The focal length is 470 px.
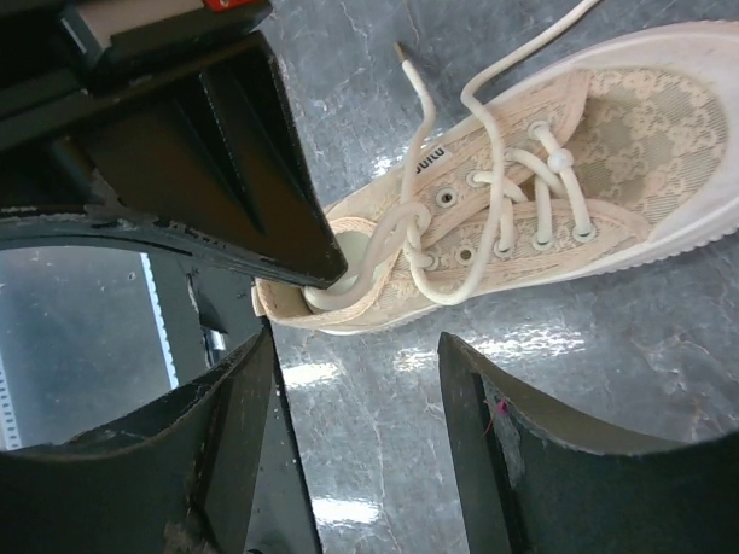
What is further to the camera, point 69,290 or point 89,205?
point 69,290

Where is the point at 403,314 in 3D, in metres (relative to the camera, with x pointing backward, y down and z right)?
(-0.224, 0.018, 0.016)

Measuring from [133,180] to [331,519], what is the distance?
1.015ft

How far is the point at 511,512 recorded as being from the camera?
0.082 meters

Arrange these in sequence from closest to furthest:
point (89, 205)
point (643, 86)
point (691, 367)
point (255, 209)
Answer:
point (89, 205) < point (255, 209) < point (643, 86) < point (691, 367)

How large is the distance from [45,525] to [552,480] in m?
0.061

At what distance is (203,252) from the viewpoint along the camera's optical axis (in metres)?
0.133

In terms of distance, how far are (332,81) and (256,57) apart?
184 millimetres

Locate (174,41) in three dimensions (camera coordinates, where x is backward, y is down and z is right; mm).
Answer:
(-103, -52, -43)

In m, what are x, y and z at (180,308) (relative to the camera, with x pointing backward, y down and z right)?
(-0.401, 0.027, -0.162)

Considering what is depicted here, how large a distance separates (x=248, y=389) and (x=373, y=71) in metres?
0.232

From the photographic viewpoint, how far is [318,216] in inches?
6.31

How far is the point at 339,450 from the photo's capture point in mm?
335

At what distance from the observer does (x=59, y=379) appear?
52.3 centimetres

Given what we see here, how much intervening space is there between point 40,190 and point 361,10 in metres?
0.246

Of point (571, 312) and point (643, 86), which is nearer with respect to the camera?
point (643, 86)

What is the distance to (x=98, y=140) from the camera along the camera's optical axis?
11.0 centimetres

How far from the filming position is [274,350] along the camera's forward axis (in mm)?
357

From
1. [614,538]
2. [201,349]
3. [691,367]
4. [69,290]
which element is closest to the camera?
[614,538]

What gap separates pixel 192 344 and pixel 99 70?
0.331 meters

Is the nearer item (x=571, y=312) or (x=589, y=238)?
(x=589, y=238)

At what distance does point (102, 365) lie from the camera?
1.557 feet

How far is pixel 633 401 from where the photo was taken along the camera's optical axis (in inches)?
9.29
